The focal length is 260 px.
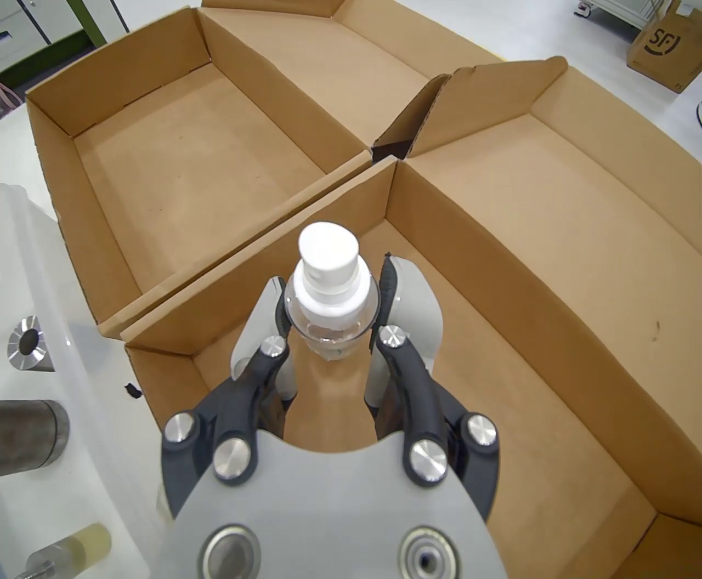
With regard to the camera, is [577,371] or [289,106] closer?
[577,371]

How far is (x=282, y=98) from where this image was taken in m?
0.242

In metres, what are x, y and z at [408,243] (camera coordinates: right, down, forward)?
(0.059, -0.032, 0.231)

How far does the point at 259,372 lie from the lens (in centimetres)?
8.0

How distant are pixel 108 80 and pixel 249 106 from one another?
164 millimetres

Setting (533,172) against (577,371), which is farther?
(533,172)

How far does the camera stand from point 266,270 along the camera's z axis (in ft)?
0.595

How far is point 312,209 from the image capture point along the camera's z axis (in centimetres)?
17.0

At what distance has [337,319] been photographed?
93 mm

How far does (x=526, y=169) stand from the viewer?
0.204m

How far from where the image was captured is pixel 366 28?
0.350 metres

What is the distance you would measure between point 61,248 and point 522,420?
0.333 meters

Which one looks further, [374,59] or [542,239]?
[374,59]

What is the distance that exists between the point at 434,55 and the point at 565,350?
35.9 cm

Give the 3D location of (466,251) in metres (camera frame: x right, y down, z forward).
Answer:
(0.088, -0.020, 0.183)

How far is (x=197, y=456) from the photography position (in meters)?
0.063

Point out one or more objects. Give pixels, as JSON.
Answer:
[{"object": "small clear spray bottle", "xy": [332, 285]}]

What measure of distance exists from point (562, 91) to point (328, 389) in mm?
366
